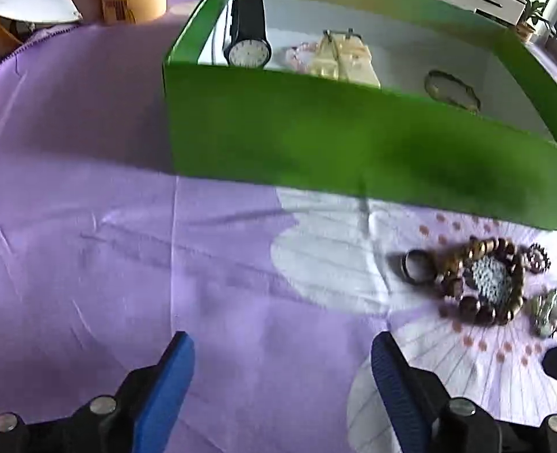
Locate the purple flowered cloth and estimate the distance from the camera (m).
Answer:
(63, 238), 0.159 m

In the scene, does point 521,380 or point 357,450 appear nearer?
point 357,450

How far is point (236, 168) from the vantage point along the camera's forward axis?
183mm

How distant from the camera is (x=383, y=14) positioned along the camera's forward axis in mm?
279

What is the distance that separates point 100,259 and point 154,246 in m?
0.028

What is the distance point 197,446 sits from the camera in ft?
0.388

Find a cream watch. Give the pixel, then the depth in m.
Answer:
(344,56), 0.180 m

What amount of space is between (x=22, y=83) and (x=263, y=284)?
0.272 metres

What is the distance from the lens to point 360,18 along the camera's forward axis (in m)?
0.287

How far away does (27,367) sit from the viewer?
0.121 meters

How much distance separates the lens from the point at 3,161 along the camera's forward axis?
0.182 meters

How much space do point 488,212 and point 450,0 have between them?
6.744 ft

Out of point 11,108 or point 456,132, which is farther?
point 11,108

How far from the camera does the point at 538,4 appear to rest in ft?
5.298

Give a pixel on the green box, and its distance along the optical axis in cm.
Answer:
(373,151), 16.8 cm

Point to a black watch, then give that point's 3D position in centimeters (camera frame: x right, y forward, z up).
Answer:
(248,34), at (-2.1, 22.0, 13.4)

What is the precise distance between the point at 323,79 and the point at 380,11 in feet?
0.704

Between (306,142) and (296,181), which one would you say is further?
(296,181)

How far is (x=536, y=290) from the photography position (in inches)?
7.14

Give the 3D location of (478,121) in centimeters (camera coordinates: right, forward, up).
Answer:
(9.4, 14.3, 5.0)

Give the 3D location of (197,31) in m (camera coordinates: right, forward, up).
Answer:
(-0.046, 0.175, 0.110)
